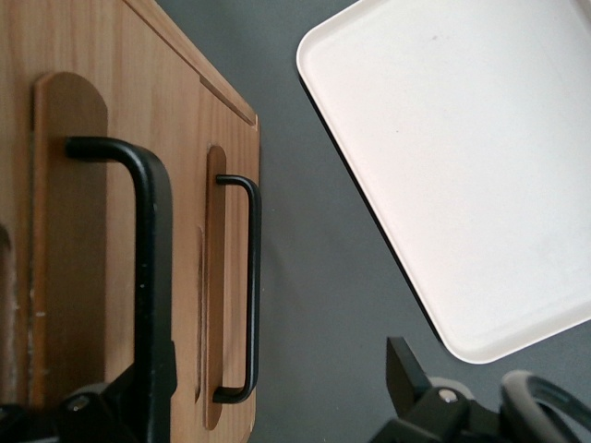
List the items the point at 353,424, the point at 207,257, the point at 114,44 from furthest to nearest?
the point at 353,424
the point at 207,257
the point at 114,44

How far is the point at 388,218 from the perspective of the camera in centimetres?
36.8

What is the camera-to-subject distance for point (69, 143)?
12.3cm

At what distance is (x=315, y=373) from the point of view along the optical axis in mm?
386

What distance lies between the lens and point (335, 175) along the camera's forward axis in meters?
0.376

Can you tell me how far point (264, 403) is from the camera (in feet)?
1.298

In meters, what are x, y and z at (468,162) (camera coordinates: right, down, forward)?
(0.169, -0.059, 0.356)

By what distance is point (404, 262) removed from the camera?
14.38 inches

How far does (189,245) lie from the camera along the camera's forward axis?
0.223 meters

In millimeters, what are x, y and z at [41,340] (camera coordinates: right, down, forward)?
(-83, 38, 113)

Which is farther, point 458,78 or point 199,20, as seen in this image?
point 199,20

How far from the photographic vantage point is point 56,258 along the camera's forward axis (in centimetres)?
11.9

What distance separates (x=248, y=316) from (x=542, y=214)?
0.300 m

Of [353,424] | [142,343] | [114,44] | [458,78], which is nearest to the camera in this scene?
[142,343]

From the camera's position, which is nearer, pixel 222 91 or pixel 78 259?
pixel 78 259

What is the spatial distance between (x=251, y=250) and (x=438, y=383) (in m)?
0.173

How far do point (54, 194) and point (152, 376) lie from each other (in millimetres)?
69

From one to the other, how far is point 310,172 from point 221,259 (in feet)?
0.516

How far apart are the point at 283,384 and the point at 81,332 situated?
0.993ft

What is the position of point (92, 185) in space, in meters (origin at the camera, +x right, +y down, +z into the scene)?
(-0.081, -0.014, 0.137)

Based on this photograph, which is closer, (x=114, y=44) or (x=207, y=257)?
(x=114, y=44)

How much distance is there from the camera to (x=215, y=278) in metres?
0.257

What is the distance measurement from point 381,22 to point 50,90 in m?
0.340
